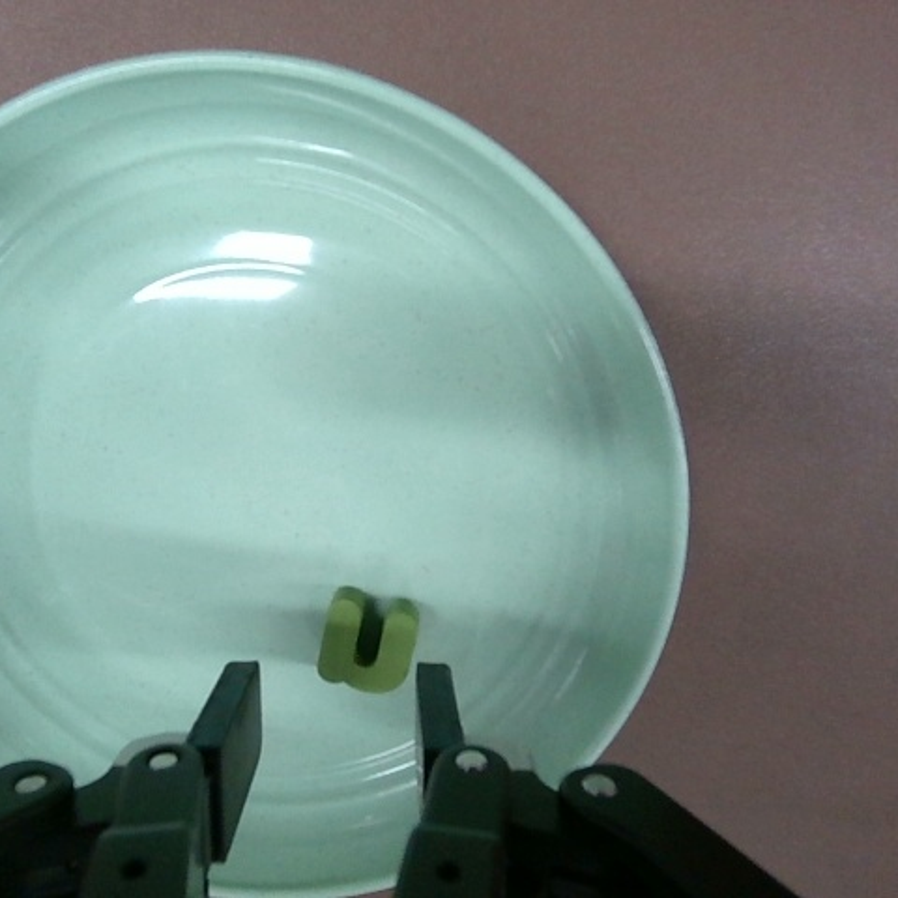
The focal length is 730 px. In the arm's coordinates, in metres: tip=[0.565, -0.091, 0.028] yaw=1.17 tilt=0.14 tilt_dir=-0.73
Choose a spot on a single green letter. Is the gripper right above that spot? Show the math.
Single green letter: at (367, 638)
Spot straight below the gripper: (343, 682)
Offset right in the image ~ 0.006 m
Offset up in the image ~ 0.009 m
Image right, in the arm's axes = (cos(yaw), sin(yaw)) = (cos(1.17), sin(1.17)) = (0.390, 0.921)
Image up, in the arm's axes = (-sin(yaw), cos(yaw)) = (-0.921, 0.390)
Move = offset right * image right + offset up * image up = 0.006 * (0.390, 0.921) + 0.009 * (-0.921, 0.390) = (-0.006, 0.009) m
Goal = tip + move = (0.565, -0.091) + (-0.006, 0.009) = (0.559, -0.082) m
Distance to move = sqrt((-0.006)**2 + 0.009**2) = 0.011 m
Lined up (within 0.02 m)? 0.011 < 0.02, so yes
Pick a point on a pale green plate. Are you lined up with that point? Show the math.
Pale green plate: at (0, 281)
Spot straight below the gripper: (343, 682)
Offset right in the image ~ -0.077 m
Offset up in the image ~ 0.101 m
Image right, in the arm's axes = (cos(yaw), sin(yaw)) = (cos(1.17), sin(1.17)) = (0.390, 0.921)
Image up, in the arm's axes = (-sin(yaw), cos(yaw)) = (-0.921, 0.390)
Move = offset right * image right + offset up * image up = -0.077 * (0.390, 0.921) + 0.101 * (-0.921, 0.390) = (-0.123, -0.032) m
Goal = tip + move = (0.565, -0.091) + (-0.123, -0.032) = (0.442, -0.123) m
Distance to move = sqrt((-0.123)**2 + (-0.032)**2) = 0.127 m
Lined up (within 0.02 m)? 0.127 >= 0.02, so no
